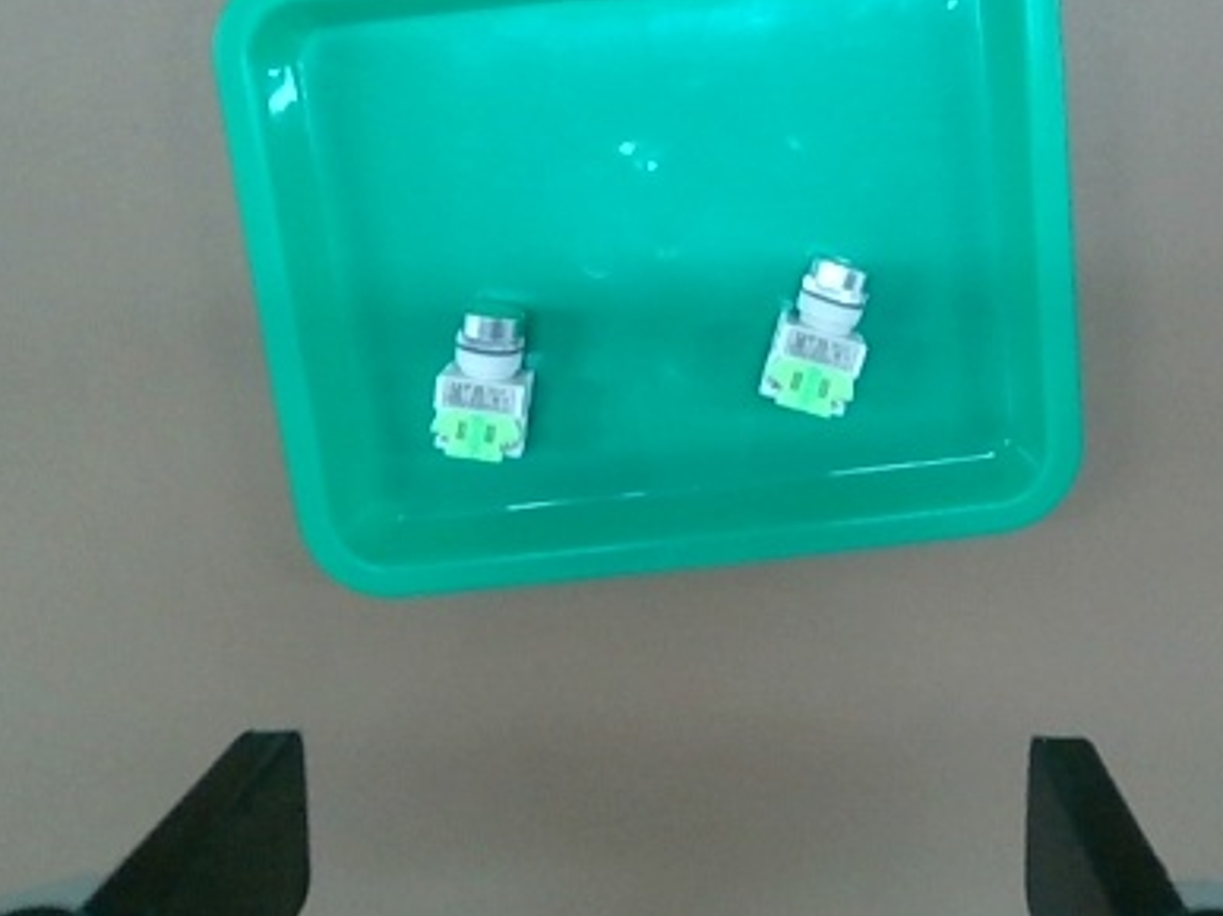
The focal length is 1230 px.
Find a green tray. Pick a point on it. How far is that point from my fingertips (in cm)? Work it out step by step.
Where the fingertips would meet: at (672, 764), depth ≈ 16.4 cm
Green tray: at (608, 131), depth ≈ 51.2 cm
Ahead = object depth - fingertip depth = 51.2 - 16.4 = 34.8 cm
Right of the fingertips ≈ -4.8 cm
Down from the fingertips ≈ -13.3 cm
Straight-line distance = √(ahead² + right² + down²) = √(34.8² + (-4.8)² + (-13.3)²) = 37.6 cm
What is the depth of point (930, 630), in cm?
56.2
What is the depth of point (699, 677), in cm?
56.2
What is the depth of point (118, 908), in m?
0.115
